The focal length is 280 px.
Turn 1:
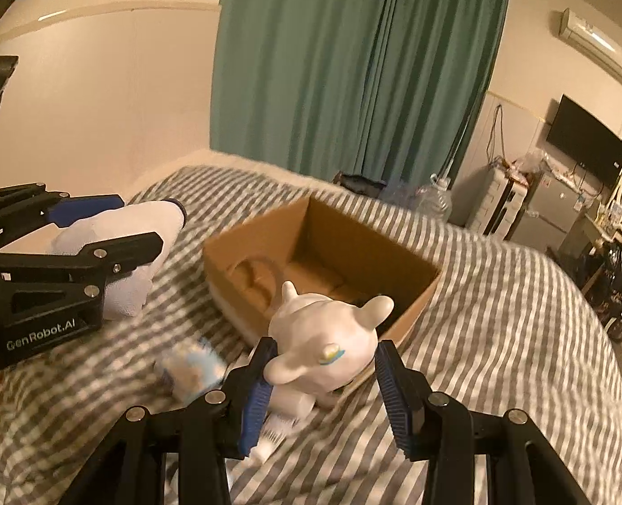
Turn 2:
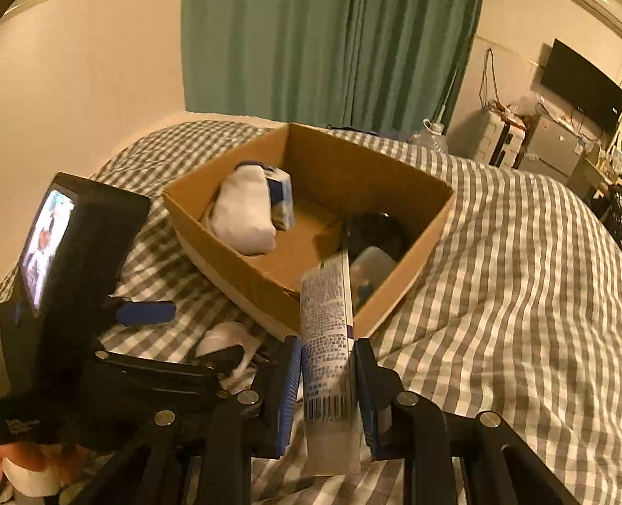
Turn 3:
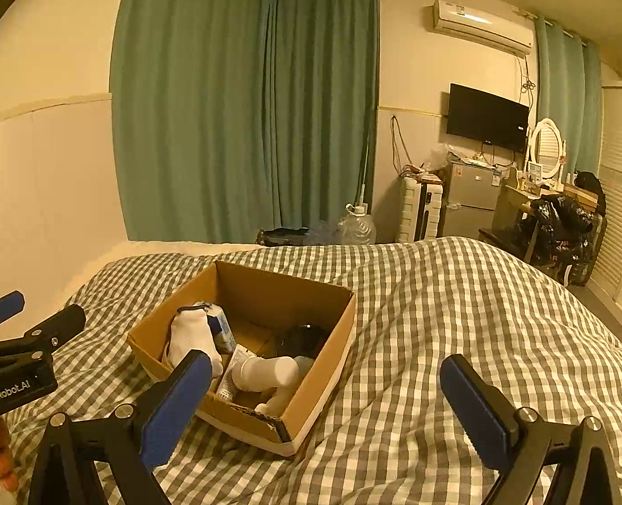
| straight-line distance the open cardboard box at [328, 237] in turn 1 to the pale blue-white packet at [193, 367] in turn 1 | 0.26 meters |
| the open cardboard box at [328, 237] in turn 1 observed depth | 0.42 meters |
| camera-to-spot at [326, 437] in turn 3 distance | 0.24 meters |
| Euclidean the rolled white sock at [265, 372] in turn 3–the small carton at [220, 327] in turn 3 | 0.11 meters |
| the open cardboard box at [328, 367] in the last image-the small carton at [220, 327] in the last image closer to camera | the open cardboard box |
